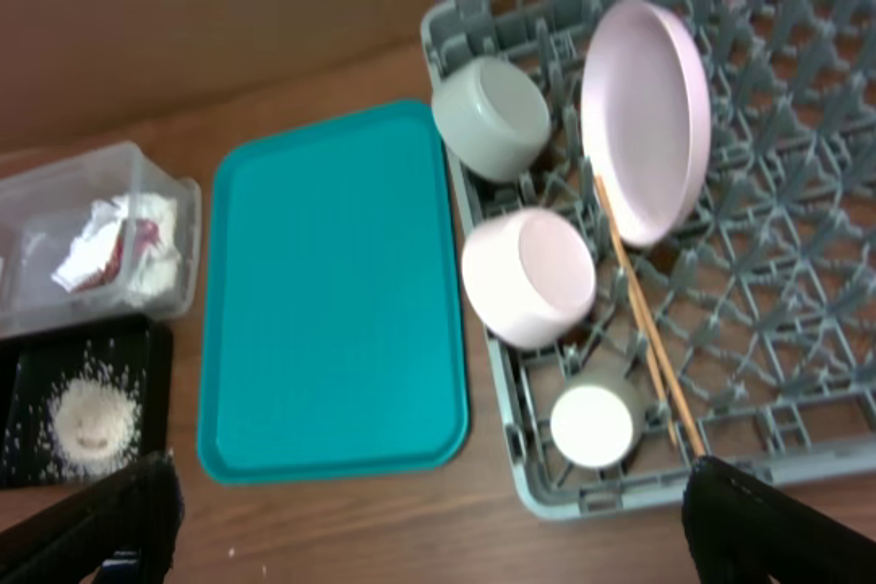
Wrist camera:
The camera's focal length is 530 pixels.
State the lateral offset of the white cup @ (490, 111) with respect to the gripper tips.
Right by 49 millimetres
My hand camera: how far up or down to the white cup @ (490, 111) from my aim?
Up by 23 millimetres
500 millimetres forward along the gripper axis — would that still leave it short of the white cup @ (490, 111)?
Nope
